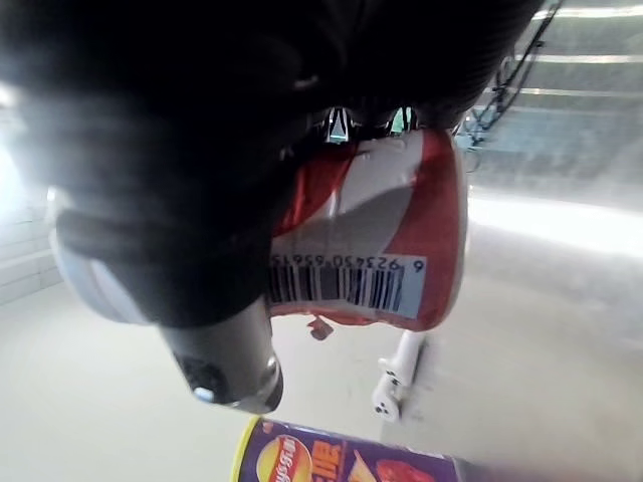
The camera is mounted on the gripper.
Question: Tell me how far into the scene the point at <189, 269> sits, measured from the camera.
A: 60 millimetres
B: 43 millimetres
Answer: A

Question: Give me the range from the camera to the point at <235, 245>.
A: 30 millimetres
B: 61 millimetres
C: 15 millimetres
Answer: B

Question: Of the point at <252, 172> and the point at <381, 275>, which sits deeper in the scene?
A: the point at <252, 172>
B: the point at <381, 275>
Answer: B

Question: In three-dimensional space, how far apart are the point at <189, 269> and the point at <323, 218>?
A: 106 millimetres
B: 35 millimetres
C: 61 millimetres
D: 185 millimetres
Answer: B

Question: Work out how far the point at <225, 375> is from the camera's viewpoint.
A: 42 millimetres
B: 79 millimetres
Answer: B

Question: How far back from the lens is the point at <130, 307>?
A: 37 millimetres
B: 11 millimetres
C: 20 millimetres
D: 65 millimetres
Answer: D

